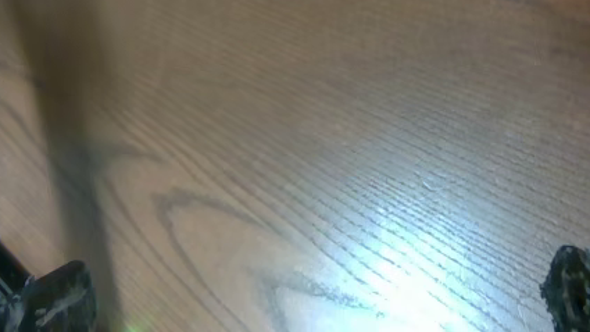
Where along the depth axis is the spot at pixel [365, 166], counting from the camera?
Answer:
0.265 meters
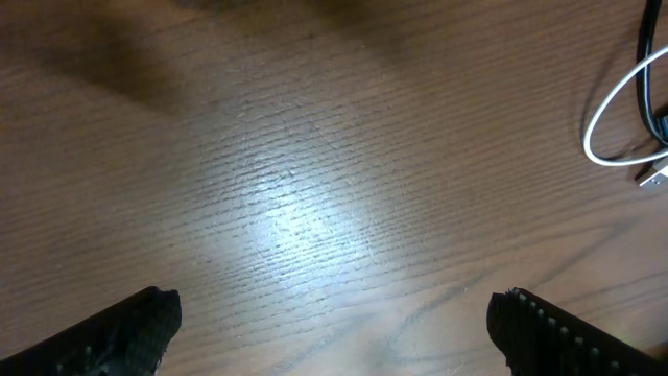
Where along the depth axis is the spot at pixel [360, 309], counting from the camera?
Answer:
0.207 meters
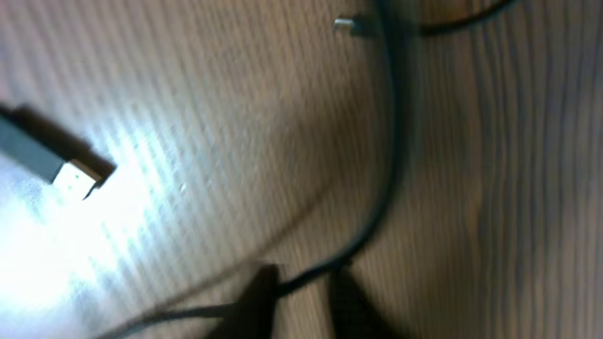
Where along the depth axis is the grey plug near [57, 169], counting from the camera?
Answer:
0.118 meters
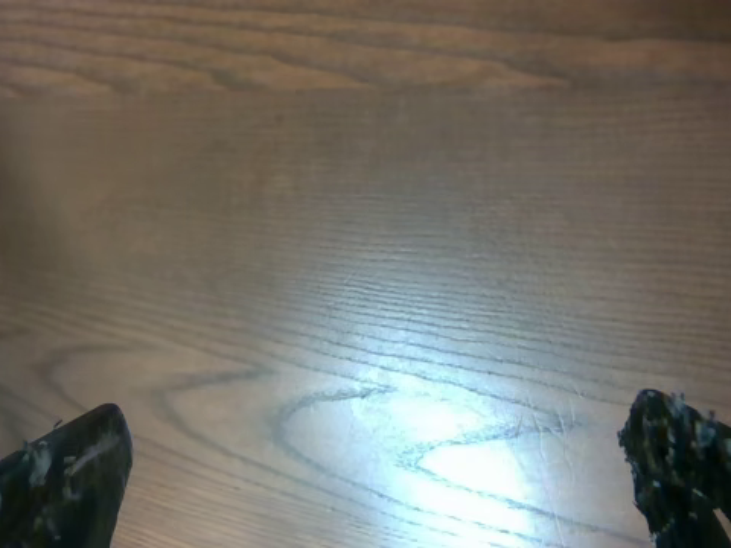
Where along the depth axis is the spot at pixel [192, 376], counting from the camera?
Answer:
0.352 meters
